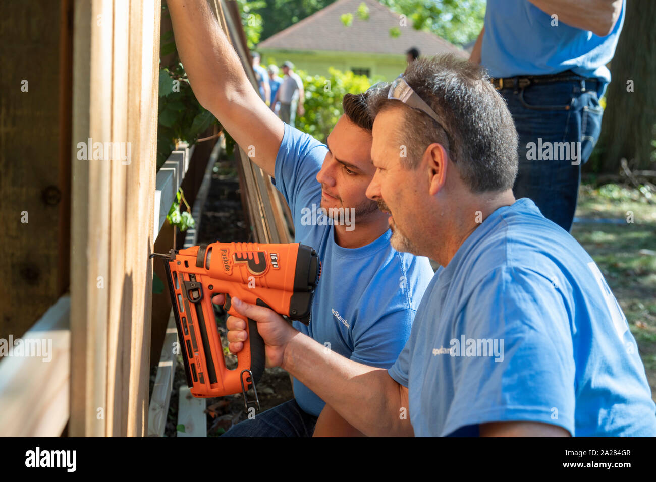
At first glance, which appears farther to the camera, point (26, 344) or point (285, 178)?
point (285, 178)

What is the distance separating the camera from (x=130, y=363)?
4.58 ft

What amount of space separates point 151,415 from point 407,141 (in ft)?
6.04

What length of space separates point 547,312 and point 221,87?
166 cm

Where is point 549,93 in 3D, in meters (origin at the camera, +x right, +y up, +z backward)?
(1.13, 0.75, -3.11)

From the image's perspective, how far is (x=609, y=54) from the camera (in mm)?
3094

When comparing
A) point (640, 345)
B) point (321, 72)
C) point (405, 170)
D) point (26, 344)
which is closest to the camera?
point (26, 344)

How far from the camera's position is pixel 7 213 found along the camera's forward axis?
4.41 ft

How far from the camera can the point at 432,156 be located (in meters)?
1.61

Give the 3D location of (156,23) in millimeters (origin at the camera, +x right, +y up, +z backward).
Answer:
(-468, 593, -1661)

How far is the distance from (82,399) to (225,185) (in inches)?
347

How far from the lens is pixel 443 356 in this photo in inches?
56.4

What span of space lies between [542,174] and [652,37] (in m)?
9.41

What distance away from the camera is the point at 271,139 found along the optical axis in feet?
8.82

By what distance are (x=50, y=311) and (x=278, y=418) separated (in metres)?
1.50

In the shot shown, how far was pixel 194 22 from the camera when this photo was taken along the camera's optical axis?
2182 mm

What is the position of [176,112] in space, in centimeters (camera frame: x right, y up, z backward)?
(-77, 65, -307)

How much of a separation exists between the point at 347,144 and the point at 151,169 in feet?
2.77

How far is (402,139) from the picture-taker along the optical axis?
1679 mm

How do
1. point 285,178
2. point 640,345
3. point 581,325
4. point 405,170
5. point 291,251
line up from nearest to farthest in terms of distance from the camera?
point 581,325, point 405,170, point 291,251, point 285,178, point 640,345

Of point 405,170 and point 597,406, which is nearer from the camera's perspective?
point 597,406

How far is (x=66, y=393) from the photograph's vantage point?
1.04 meters

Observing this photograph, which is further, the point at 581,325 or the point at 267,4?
the point at 267,4
